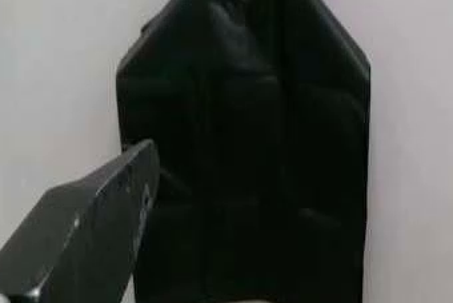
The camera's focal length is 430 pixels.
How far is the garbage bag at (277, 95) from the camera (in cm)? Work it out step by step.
Real span: about 28.7 cm
Edge pixels: (117, 90), (369, 98)
Apparent span = sqrt((369 - 117)^2 + (98 - 90)^2) = 252 px
Distance = focal length * real span / apparent span = 430 * 28.7 / 252 = 49.0 cm
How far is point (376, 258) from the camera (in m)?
0.559
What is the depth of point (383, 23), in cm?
49.7
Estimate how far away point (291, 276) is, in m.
0.550
